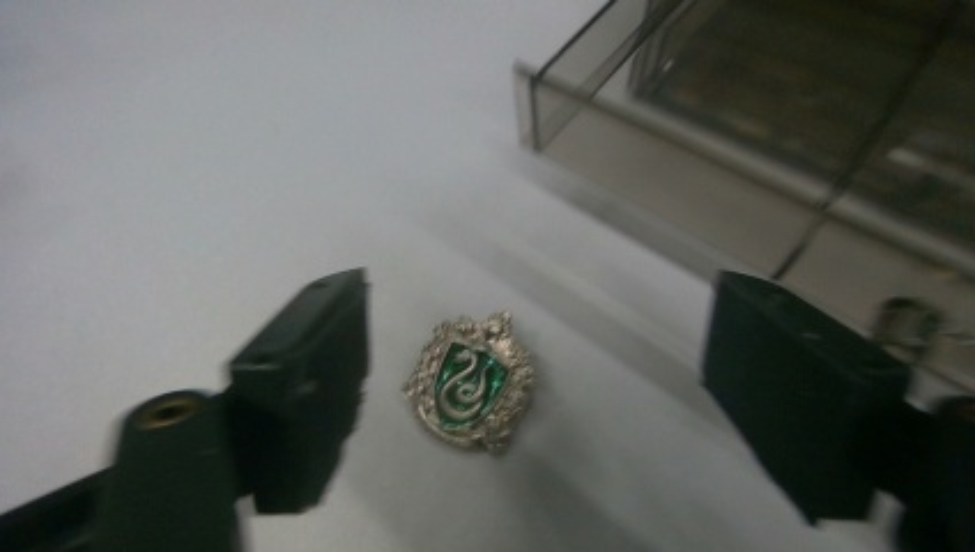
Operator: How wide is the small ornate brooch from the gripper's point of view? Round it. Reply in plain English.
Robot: Approximately 3 cm.
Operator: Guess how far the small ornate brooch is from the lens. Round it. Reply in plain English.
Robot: 14 cm from the camera.
